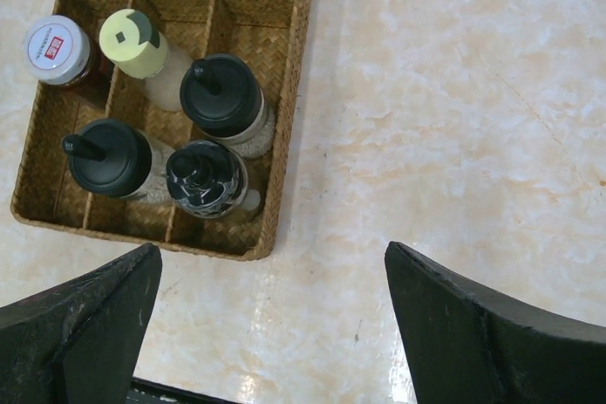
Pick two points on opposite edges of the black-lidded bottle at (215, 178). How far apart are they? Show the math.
Physical size ≈ 5.8 cm
Edges: (210, 218), (220, 144)
Size in pixels = √((220 - 210)² + (218 - 144)²) = 75 px
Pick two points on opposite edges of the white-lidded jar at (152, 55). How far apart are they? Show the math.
Physical size ≈ 4.4 cm
Edges: (132, 76), (167, 41)
Size in pixels = √((167 - 132)² + (76 - 41)²) = 49 px
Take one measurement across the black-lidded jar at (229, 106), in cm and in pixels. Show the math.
Physical size ≈ 5.7 cm
Edges: (203, 131), (257, 81)
Size in pixels = √((257 - 203)² + (131 - 81)²) = 74 px
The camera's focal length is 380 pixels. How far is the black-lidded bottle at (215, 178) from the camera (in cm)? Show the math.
Distance = focal length × physical size / size in pixels = 380 × 5.8 / 75 = 29.4 cm
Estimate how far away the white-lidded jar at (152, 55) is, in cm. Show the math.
Distance = focal length × physical size / size in pixels = 380 × 4.4 / 49 = 34.1 cm
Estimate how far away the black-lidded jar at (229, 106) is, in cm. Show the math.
Distance = focal length × physical size / size in pixels = 380 × 5.7 / 74 = 29.3 cm
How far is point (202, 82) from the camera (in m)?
0.265
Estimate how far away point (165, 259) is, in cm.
40.0
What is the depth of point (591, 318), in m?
0.337
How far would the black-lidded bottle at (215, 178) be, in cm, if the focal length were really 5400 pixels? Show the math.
Distance = focal length × physical size / size in pixels = 5400 × 5.8 / 75 = 417.6 cm
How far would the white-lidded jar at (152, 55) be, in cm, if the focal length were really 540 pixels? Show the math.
Distance = focal length × physical size / size in pixels = 540 × 4.4 / 49 = 48.5 cm
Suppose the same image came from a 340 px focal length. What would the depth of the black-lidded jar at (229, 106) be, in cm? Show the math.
Distance = focal length × physical size / size in pixels = 340 × 5.7 / 74 = 26.2 cm
